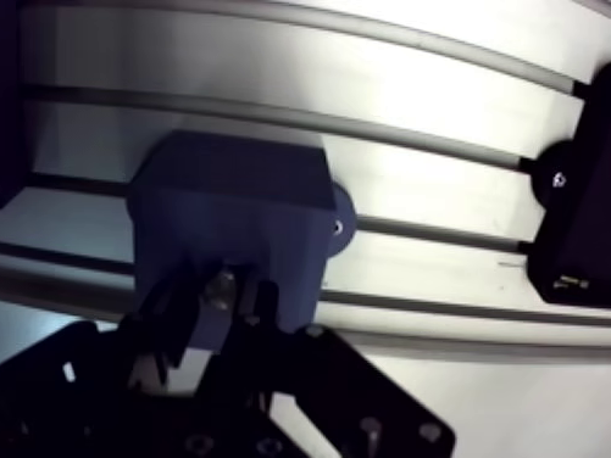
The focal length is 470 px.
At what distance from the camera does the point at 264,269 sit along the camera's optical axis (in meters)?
0.171

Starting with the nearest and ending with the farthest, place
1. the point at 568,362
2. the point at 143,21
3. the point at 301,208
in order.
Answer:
the point at 301,208 < the point at 143,21 < the point at 568,362

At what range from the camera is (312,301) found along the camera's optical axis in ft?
0.598

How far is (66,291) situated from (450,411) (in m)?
0.275

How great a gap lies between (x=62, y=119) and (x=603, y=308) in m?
0.346

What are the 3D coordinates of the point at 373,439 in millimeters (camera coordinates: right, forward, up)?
(14, 90, -44)

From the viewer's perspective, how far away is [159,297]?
5.93 inches

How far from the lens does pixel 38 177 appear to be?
0.233 metres

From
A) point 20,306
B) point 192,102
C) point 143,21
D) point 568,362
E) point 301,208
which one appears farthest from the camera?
point 568,362

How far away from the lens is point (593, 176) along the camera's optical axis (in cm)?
21.9

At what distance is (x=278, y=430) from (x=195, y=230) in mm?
94

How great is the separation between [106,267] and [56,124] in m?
0.090

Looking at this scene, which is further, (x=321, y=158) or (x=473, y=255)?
(x=473, y=255)

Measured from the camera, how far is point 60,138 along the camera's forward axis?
0.217 meters

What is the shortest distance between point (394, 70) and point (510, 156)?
0.085m

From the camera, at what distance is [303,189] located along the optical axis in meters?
0.179

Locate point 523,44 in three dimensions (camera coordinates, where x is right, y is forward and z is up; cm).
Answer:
(10.9, 20.3, 9.3)

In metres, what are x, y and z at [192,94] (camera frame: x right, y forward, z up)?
(-0.054, 0.211, 0.064)

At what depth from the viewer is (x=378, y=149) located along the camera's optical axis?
22.8 centimetres

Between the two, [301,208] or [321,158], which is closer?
[301,208]

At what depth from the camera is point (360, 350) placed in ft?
0.913

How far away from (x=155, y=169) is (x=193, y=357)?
147mm

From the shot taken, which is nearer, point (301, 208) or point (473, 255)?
point (301, 208)
